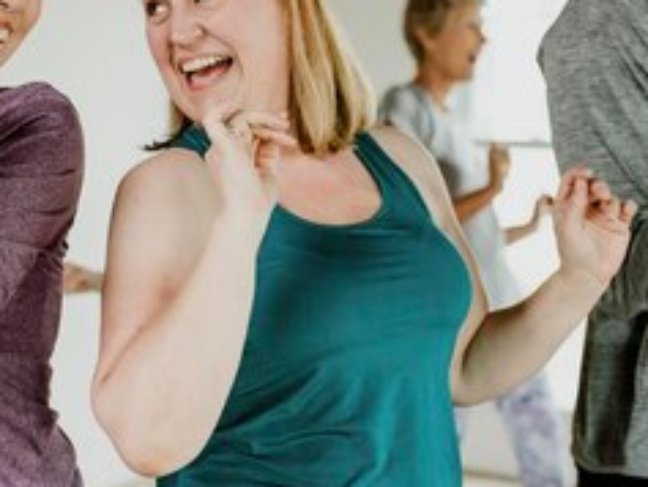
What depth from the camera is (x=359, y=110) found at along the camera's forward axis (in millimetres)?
1662

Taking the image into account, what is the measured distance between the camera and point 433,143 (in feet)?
14.0

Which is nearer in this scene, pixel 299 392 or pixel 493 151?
pixel 299 392

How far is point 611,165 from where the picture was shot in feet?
5.89

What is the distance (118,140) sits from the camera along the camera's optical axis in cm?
577

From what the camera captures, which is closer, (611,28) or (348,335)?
(348,335)

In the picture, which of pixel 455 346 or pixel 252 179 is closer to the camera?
pixel 252 179

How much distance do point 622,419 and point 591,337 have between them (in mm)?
109

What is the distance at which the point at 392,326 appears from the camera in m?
1.48

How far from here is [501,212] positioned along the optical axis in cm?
611

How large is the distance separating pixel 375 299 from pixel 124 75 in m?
4.39

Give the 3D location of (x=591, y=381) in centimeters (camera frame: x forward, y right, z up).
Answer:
(189, 32, -16)

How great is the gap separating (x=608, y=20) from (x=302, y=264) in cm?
55

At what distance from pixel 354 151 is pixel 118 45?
4.19 m

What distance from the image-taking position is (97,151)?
18.6 ft

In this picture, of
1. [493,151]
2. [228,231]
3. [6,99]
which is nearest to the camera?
[228,231]

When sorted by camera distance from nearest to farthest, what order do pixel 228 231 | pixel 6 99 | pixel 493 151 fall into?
pixel 228 231
pixel 6 99
pixel 493 151

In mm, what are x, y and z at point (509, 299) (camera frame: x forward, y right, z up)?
(4543, 535, -161)

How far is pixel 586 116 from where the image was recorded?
1802mm

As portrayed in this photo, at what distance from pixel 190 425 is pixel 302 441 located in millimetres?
157

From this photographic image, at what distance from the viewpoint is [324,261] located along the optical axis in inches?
58.1

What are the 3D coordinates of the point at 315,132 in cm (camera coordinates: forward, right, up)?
(160, -1, 11)

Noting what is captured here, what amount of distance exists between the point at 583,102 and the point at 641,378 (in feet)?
1.06
